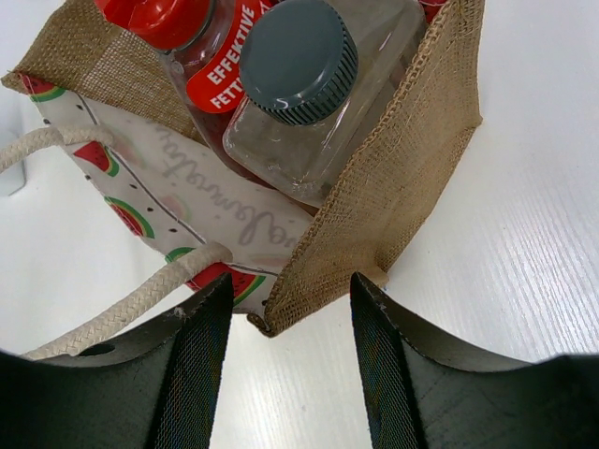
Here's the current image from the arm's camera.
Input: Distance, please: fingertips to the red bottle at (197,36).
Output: 9.3 cm
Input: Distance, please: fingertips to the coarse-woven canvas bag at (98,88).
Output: 17.7 cm
